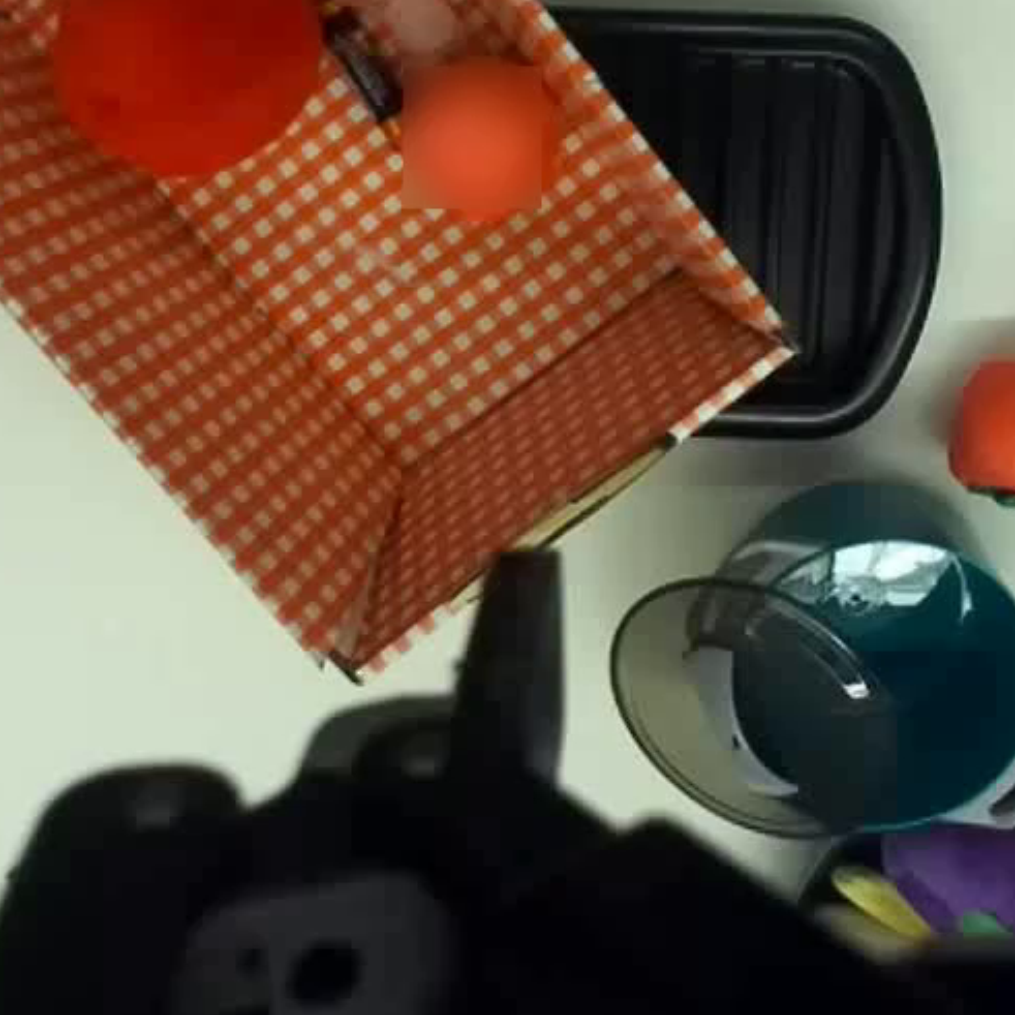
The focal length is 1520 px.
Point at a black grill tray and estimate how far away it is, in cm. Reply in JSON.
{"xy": [821, 218], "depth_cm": 55.9}
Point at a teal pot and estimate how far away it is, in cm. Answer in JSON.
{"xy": [976, 672], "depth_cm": 57.9}
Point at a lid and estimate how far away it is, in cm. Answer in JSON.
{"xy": [685, 703], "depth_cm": 56.2}
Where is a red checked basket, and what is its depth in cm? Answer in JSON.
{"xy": [315, 342], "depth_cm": 54.5}
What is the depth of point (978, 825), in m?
0.580
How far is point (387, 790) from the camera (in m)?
0.111
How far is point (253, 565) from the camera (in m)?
0.468
